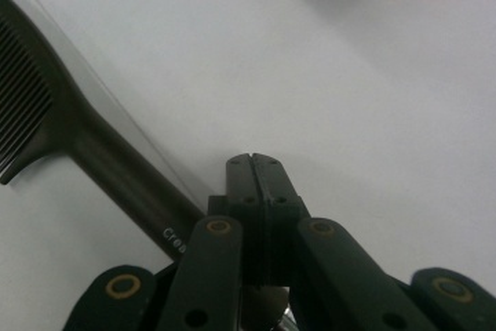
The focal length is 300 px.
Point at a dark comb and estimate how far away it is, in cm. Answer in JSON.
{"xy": [6, 93], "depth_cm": 11.6}
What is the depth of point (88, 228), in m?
0.117
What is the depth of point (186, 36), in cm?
12.2
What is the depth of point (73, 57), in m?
0.123
